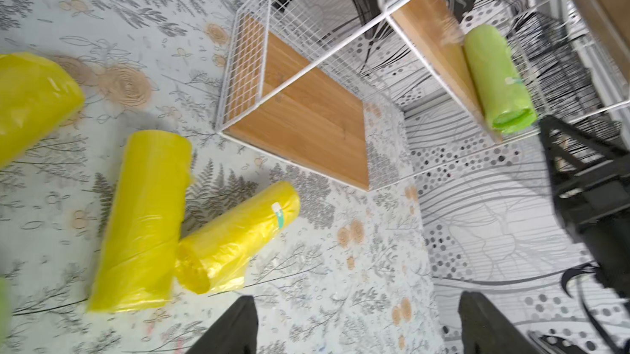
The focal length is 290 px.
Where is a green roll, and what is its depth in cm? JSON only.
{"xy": [508, 108], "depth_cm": 33.6}
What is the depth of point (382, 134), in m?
0.690
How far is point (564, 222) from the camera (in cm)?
25.8
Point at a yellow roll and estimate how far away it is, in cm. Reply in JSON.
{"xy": [216, 251], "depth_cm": 25.2}
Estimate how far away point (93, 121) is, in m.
0.250
